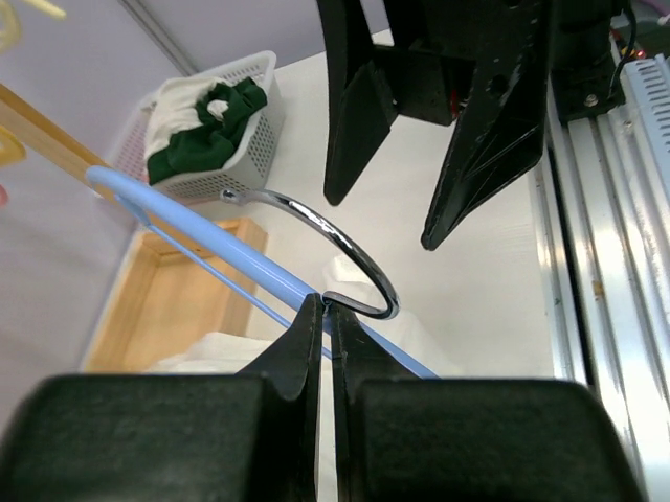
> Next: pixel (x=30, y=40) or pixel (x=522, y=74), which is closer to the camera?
Comparing how far pixel (x=30, y=40) and pixel (x=522, y=74) are from the camera, the nearer is pixel (x=522, y=74).
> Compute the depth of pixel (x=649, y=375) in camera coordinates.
Pixel (x=649, y=375) appears at a camera distance of 13.6 inches.
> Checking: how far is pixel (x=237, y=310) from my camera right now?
Along the camera's viewing axis, pixel (x=237, y=310) is 21.4 inches out.
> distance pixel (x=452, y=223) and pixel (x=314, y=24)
The distance from pixel (x=452, y=223) to pixel (x=314, y=24) is 31.6 inches.
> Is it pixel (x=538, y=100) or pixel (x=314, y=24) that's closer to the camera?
Weighing pixel (x=538, y=100) against pixel (x=314, y=24) for camera distance, the nearer is pixel (x=538, y=100).
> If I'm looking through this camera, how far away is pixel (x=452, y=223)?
Seen from the camera, pixel (x=452, y=223) lies at a depth of 8.1 inches.
